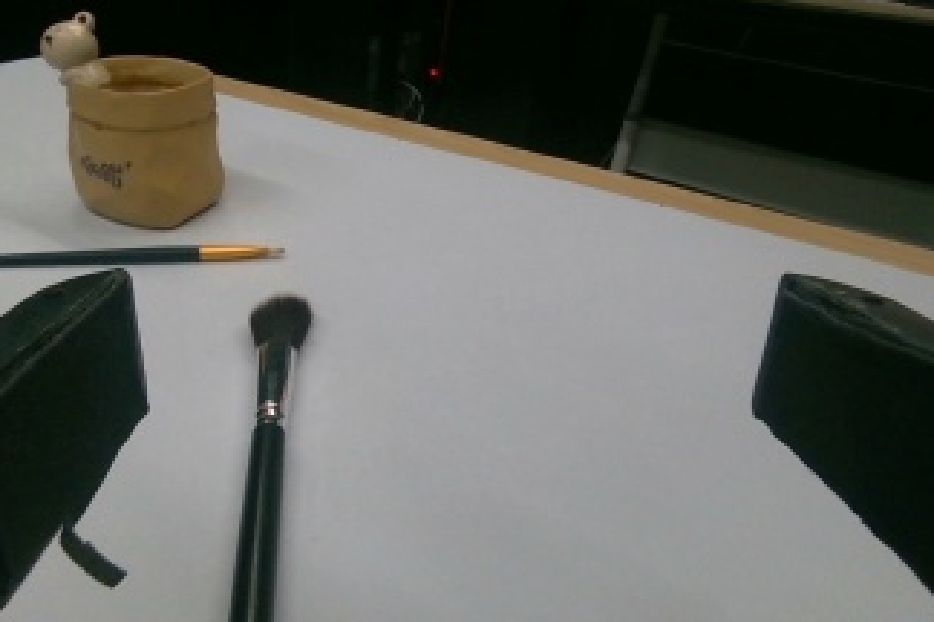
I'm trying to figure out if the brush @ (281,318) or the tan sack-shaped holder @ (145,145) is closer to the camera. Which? the brush
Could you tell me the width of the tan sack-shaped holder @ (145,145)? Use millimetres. 76 millimetres
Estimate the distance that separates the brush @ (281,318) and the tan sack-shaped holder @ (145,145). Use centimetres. 13.2 centimetres
